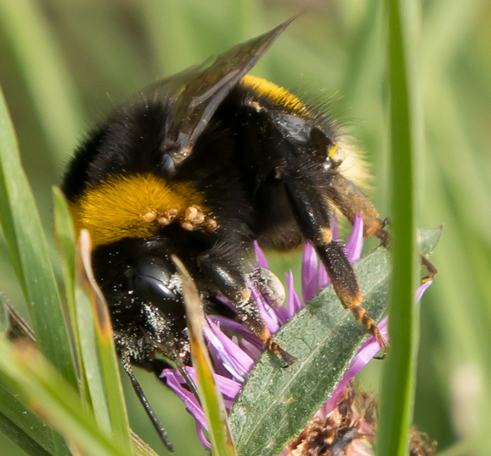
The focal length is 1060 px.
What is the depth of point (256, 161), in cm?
5.1
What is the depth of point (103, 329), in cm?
3.7
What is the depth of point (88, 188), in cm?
4.7
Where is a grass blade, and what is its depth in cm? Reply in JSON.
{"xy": [100, 346], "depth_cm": 3.7}
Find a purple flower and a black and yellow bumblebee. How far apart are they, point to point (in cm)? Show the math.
Purple flower: pixel (274, 317), depth: about 4.9 cm
Black and yellow bumblebee: pixel (210, 201), depth: about 4.9 cm
Offset across the image: about 0.6 cm
Depth offset = 4.9 - 4.9 = 0.0 cm
Distance = sqrt(offset across the image^2 + depth offset^2) = sqrt(0.6^2 + 0.0^2) = 0.6 cm
